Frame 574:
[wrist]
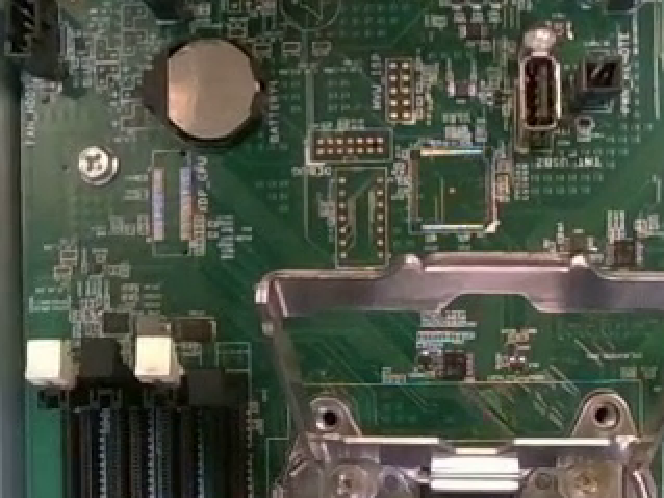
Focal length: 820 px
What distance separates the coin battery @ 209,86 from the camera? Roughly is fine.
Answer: 6 in.
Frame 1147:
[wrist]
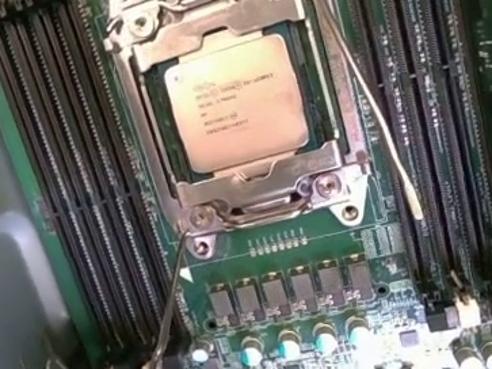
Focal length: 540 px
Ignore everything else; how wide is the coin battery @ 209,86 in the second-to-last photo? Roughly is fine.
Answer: 1 in.
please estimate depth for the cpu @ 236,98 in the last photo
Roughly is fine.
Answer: 7 in.
